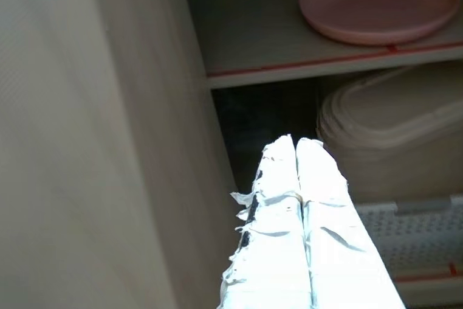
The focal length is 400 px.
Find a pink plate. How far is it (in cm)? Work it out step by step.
Pixel: (373, 6)
Edges: (299, 6), (458, 6)
Span in pixels = 458 - 299 = 159 px
Real span: about 19.5 cm
Depth = focal length * real span / span in pixels = 400 * 19.5 / 159 = 49.1 cm
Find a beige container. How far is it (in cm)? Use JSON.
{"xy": [400, 117], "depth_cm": 52.5}
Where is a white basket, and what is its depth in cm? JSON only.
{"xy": [421, 231], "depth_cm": 62.9}
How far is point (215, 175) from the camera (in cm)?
42.8
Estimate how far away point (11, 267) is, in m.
0.16
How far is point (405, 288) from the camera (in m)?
0.69
